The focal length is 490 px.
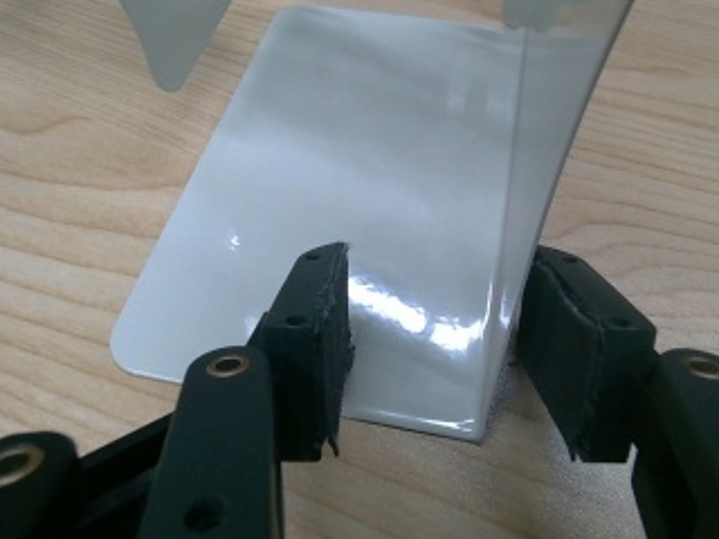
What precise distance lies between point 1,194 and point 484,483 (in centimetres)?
14.7

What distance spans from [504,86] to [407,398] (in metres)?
0.097

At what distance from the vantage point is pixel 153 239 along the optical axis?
131 millimetres

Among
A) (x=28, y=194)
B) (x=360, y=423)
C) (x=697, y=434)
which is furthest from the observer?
(x=28, y=194)

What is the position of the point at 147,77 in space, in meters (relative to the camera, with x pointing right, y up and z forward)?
(-0.069, 0.062, 0.163)

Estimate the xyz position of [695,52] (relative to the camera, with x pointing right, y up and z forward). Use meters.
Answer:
(0.111, 0.072, 0.152)

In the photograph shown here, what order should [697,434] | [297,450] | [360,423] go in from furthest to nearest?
1. [360,423]
2. [297,450]
3. [697,434]

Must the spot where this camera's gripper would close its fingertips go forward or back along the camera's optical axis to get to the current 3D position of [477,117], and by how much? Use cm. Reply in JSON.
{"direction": "forward", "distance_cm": 2.4}

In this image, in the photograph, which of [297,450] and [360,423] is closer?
[297,450]

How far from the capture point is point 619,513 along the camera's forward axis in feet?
0.293

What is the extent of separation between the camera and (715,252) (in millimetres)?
115

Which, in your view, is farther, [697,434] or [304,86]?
[304,86]

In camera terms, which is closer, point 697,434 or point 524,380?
point 697,434

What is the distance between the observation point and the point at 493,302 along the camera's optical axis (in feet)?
0.325

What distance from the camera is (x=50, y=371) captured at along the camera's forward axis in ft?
0.375

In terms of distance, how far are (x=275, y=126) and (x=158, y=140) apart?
0.035m

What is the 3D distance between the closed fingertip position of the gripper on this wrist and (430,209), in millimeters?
23

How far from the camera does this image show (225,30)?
173 mm

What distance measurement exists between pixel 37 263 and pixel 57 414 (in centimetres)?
4.2

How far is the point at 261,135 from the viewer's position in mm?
146

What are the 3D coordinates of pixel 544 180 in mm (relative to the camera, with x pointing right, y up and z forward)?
(48, 23, 123)

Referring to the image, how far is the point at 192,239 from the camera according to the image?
0.425 feet

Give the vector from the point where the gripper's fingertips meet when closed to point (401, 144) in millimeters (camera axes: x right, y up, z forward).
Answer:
(-6, 41, 23)

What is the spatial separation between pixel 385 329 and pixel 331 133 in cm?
6.5

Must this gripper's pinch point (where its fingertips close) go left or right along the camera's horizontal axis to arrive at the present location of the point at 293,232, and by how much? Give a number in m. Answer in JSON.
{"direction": "left", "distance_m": 0.034}

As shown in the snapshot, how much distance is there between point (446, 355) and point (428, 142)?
0.060 m

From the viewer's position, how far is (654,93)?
0.144 meters
